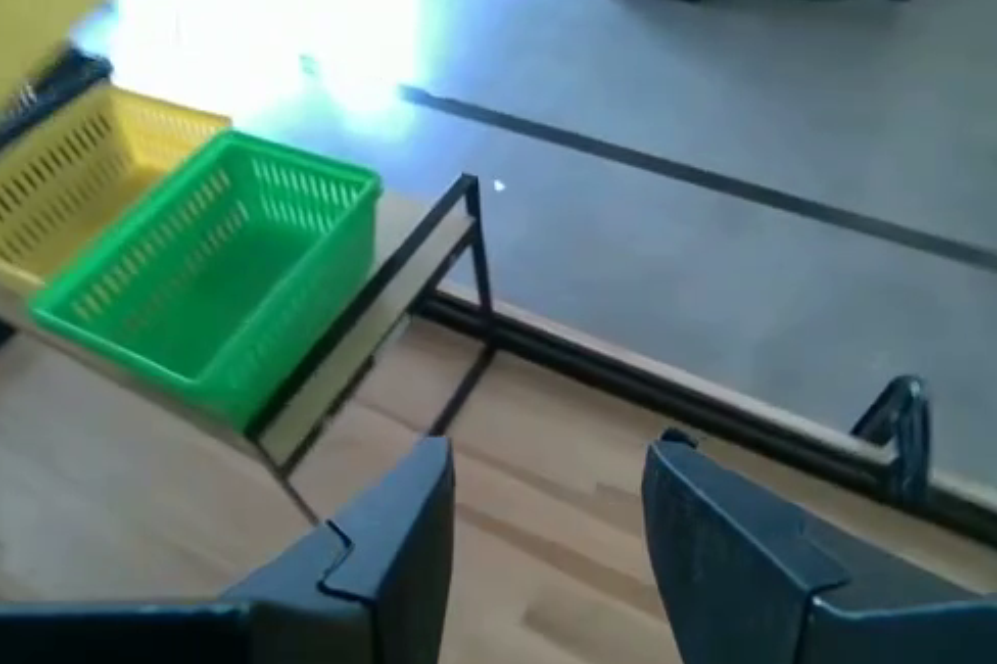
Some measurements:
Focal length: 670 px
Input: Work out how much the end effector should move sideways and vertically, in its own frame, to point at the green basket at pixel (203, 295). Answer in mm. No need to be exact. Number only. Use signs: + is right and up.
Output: (-175, -48)
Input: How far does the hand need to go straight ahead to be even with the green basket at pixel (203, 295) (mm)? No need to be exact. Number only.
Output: 267
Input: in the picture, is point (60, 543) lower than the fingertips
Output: yes
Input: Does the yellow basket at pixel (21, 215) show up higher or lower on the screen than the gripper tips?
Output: higher
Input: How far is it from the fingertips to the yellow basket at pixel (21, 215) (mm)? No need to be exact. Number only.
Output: 449
